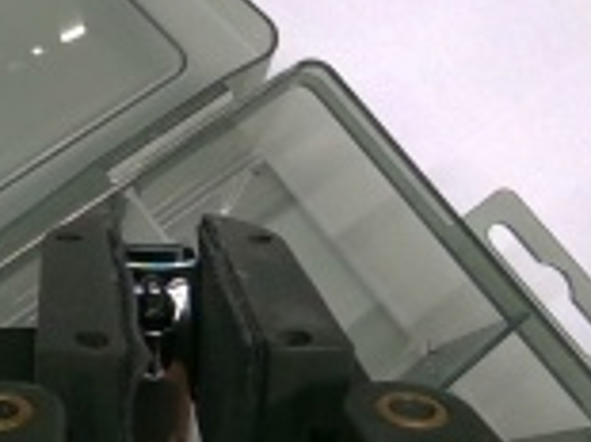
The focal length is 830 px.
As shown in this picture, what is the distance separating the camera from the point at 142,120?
7.88 inches

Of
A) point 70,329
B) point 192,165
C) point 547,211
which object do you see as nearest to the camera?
point 70,329

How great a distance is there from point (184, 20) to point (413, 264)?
8.6 cm

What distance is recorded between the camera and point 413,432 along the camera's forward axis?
7.3 cm

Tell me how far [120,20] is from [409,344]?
0.348 feet

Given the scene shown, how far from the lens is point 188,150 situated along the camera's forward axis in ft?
0.537

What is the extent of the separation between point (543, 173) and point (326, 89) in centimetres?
8.1

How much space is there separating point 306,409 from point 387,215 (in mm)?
106

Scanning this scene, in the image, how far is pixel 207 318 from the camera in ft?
0.323

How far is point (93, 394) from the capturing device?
7.5 centimetres

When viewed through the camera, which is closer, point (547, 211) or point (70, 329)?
point (70, 329)

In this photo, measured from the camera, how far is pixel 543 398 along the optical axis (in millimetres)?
177

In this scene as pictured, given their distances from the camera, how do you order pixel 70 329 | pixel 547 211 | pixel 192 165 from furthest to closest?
pixel 547 211
pixel 192 165
pixel 70 329

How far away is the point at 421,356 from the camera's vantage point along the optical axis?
19.9 centimetres

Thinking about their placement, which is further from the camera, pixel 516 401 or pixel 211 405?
pixel 516 401

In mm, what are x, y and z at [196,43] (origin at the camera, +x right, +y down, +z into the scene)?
(-26, -45, 213)

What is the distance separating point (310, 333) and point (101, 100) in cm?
13.3

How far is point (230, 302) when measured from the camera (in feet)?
0.293

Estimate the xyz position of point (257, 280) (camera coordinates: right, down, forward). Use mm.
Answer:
(-4, 6, 92)

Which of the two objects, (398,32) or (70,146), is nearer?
(70,146)

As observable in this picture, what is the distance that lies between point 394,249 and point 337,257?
0.062 ft

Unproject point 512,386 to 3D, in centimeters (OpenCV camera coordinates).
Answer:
(4.4, 3.5, 18.3)

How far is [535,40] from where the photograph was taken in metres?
0.244
